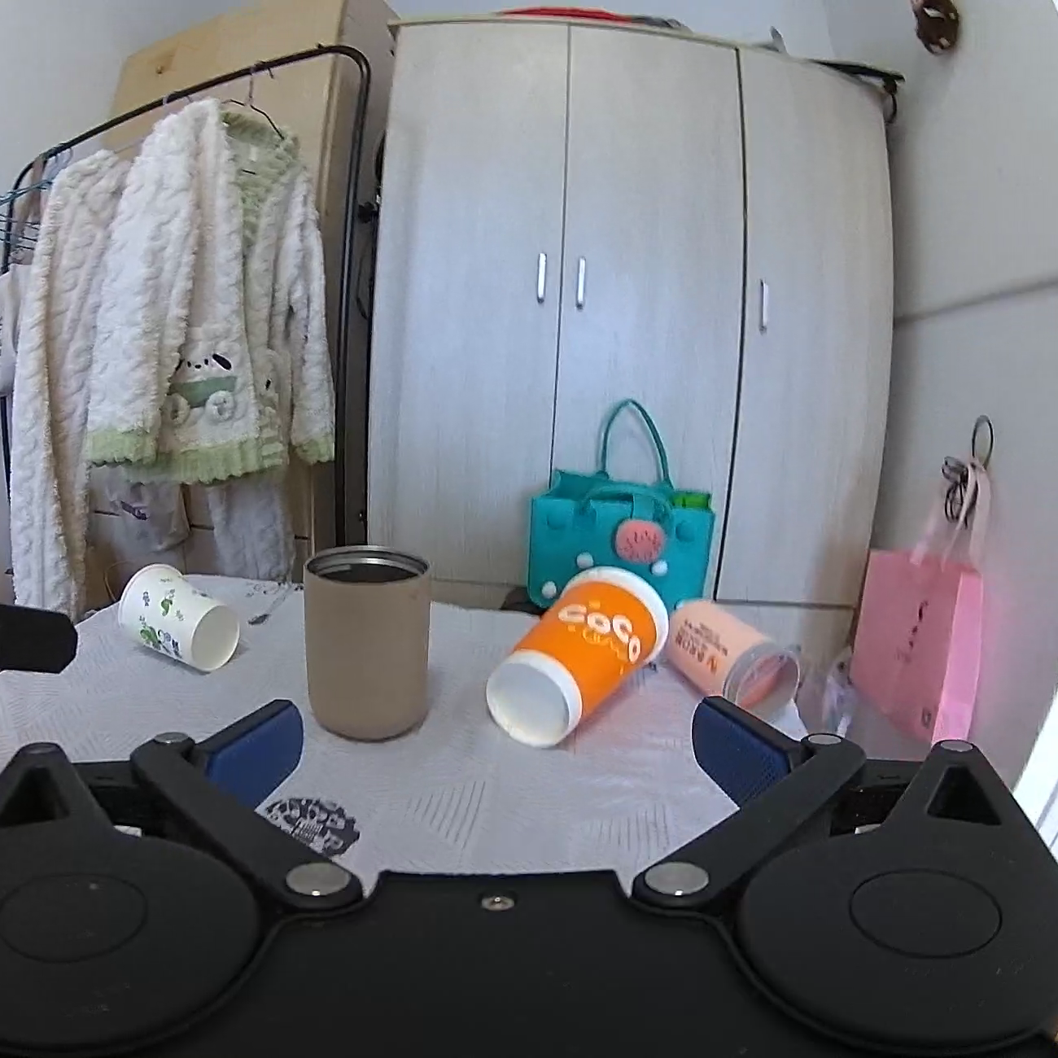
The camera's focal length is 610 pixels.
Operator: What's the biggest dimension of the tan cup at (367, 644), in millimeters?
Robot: 119 mm
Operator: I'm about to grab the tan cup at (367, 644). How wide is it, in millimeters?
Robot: 71 mm
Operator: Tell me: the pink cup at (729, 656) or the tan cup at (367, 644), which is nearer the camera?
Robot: the tan cup
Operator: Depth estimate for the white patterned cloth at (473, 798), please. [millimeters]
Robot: 305 mm
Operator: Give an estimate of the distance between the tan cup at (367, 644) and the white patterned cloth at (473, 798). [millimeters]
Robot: 101 mm
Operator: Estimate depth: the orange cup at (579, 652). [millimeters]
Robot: 359 mm
